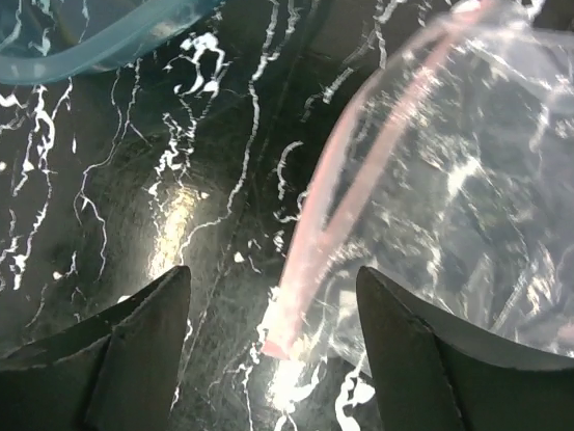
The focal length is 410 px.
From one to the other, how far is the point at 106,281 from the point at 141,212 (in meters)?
0.057

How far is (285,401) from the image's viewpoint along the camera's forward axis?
0.278m

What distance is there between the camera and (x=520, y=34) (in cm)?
25.8

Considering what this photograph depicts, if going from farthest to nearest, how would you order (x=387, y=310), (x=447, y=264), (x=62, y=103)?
(x=62, y=103) > (x=447, y=264) > (x=387, y=310)

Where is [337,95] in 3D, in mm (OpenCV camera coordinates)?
(33, -79, 269)

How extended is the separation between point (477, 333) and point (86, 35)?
1.010ft

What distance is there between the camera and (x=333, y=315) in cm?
27.4

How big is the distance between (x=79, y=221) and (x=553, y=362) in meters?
0.295

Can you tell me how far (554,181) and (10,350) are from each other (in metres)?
0.399

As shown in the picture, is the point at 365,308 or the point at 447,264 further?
the point at 447,264

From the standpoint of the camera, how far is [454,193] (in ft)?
0.868

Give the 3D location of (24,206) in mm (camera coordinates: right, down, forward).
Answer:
(-193, -7, 291)

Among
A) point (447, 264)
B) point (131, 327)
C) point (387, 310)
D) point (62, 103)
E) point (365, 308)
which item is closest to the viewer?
point (131, 327)

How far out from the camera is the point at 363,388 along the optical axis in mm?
273

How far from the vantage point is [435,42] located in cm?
26.3

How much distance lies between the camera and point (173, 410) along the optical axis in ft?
0.938

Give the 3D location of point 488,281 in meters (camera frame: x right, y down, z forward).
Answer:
(0.130, 0.043, 0.264)

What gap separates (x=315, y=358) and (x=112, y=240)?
16.5 centimetres

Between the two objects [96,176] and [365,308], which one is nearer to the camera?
[365,308]

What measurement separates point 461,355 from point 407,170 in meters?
0.208

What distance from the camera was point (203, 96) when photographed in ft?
0.910

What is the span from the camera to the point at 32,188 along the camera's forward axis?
0.290 meters

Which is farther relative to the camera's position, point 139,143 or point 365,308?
point 139,143
